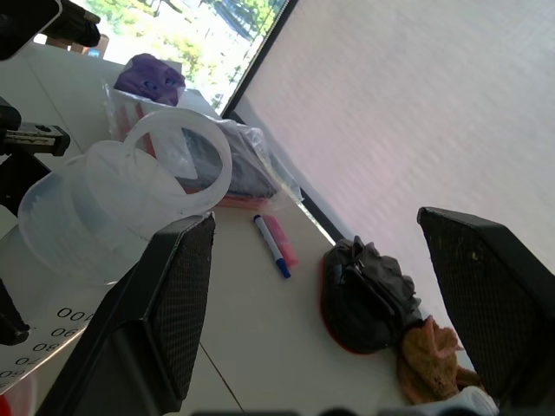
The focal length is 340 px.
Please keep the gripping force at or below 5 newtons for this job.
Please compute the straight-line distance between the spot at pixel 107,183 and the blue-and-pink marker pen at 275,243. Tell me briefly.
Around 45.3 centimeters.
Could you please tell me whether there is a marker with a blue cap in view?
Yes, there is a marker with a blue cap in view.
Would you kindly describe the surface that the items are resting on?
The items are resting on a pale, light-coloured tabletop.
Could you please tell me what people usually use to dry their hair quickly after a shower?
A hair dryer.
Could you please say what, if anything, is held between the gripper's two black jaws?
The jaws are open and do not appear to be holding anything.
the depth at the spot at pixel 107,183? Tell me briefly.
Depth: 12.5 centimeters.
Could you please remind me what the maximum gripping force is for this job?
The maximum gripping force is 5 newtons.
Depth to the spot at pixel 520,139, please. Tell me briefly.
About 65.2 centimeters.
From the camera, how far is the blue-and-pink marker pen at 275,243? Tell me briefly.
Roughly 56.8 centimeters.
